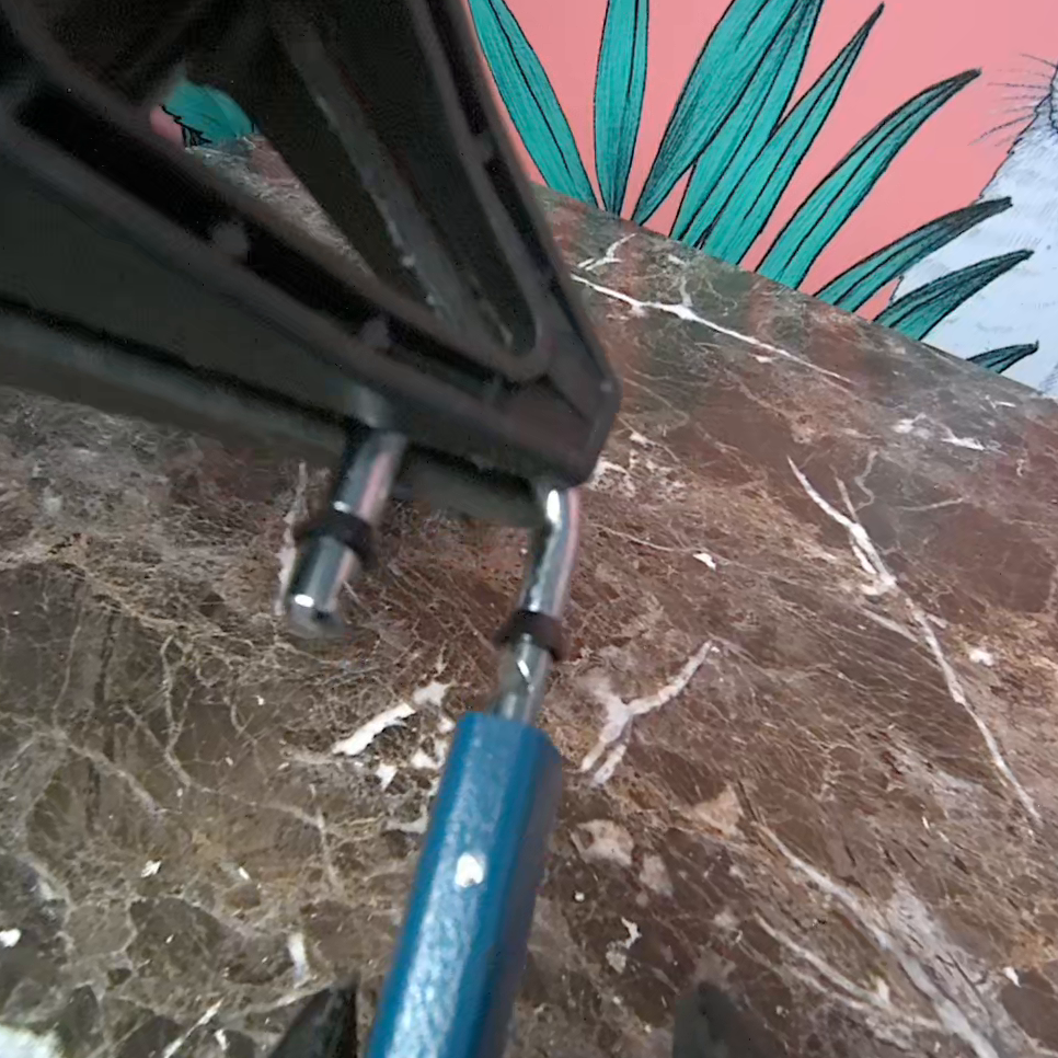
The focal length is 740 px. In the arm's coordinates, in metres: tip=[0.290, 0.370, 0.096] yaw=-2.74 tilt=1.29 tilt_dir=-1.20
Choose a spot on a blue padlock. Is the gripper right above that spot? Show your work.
Blue padlock: pixel (467, 889)
Where the gripper would land: (501, 1026)
Gap right in the picture ≈ -0.006 m
Gap up in the picture ≈ 0.001 m
Picture right, in the arm's axes = (cos(yaw), sin(yaw)) = (cos(-2.74), sin(-2.74)) = (-0.920, -0.391)
Picture up, in the arm's axes = (-sin(yaw), cos(yaw)) = (0.391, -0.920)
Move = gap right × picture right + gap up × picture up = -0.006 × (-0.920, -0.391) + 0.001 × (0.391, -0.920) = (0.006, 0.001) m
New position = tip + move = (0.290, 0.370) + (0.006, 0.001) = (0.296, 0.371) m
Length of the move = √(0.006² + 0.001²) = 0.006 m
Lined up (within 0.02 m)? 0.006 < 0.02, so yes
